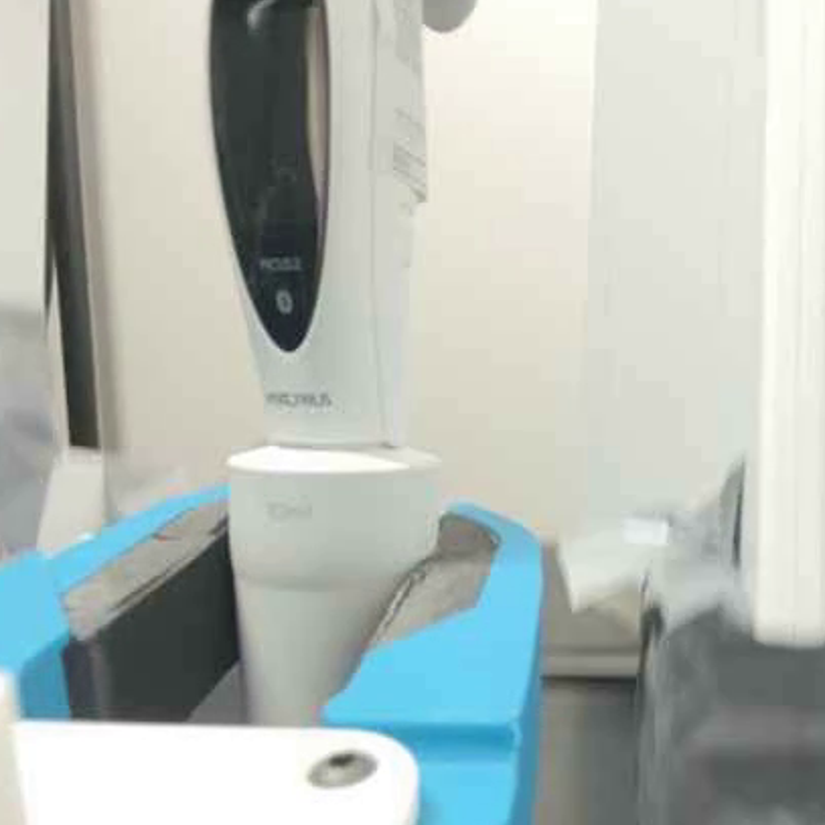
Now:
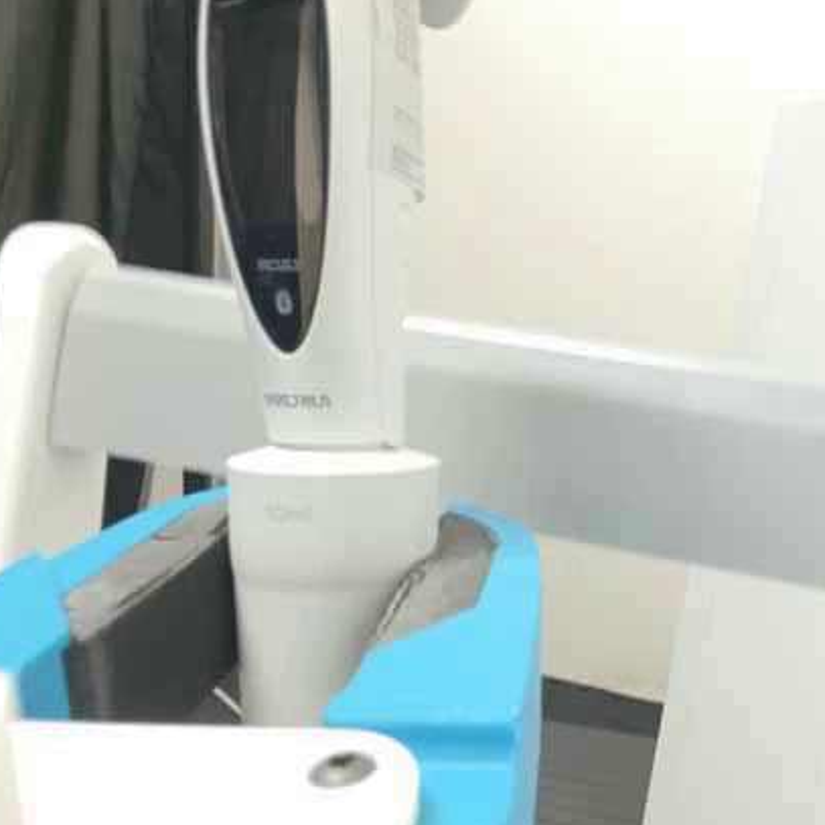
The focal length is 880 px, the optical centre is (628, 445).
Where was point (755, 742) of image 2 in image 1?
[659, 350]
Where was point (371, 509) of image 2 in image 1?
moved
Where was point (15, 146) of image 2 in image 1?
out of view
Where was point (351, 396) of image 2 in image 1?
moved
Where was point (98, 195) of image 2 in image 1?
out of view
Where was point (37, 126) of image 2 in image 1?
out of view
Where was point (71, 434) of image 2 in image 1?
out of view
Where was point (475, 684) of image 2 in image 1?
on the gripper
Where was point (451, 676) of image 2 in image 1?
on the gripper
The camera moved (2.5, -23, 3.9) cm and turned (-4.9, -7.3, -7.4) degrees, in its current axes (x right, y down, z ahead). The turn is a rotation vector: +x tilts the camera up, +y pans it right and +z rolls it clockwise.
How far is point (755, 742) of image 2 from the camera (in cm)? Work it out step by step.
Same point in image 1: (659, 350)
Lens distortion: small
Corrected for the turn = (659, 350) rotated by (4.9, 7.3, 7.4) degrees = (791, 284)
Disparity in y = 284 - 742 = -458 px
Pixels from centre = 284 - 445 = -161 px
Depth = (focal length × move down - pixels from centre × move ahead) / disparity = (880 × (-23) - (-161) × 3.9) / (-458) = (-20240 - (-627.9)) / (-458) = -19612.1 / (-458) = 42.8 cm
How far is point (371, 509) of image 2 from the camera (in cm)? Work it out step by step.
Same point in image 1: it moved, so can't triangulate
Depth by eye ≈ 10.7 cm
